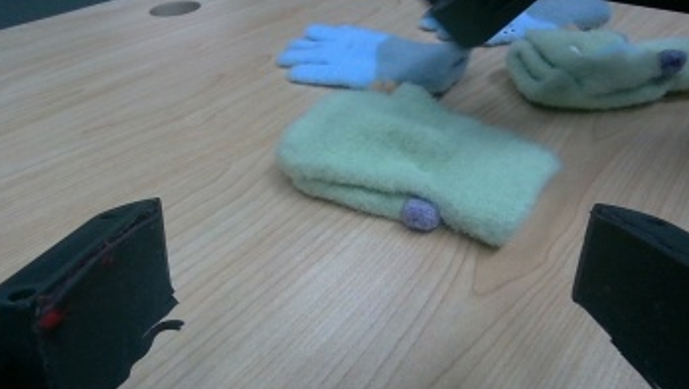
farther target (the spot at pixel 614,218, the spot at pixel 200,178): The spot at pixel 200,178
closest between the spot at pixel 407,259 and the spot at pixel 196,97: The spot at pixel 407,259
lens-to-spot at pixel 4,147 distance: 23.4 cm
